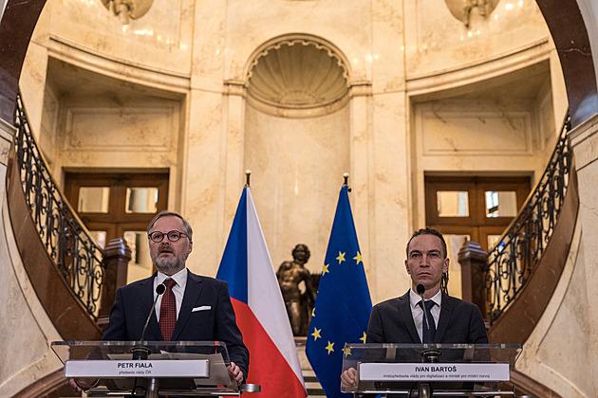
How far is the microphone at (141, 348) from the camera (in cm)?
244.7
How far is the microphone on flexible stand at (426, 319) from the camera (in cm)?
284.6
